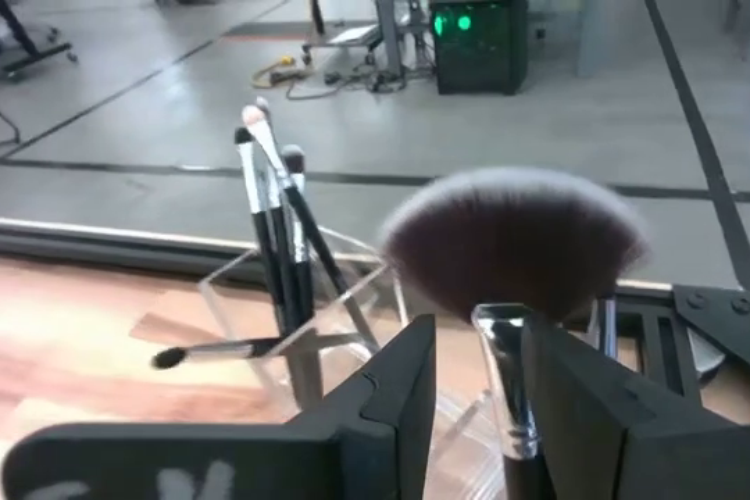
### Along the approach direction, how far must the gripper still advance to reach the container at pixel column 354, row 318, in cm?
6.4 cm.

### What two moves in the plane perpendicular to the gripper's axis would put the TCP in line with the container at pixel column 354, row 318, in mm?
43 mm left, 33 mm down.

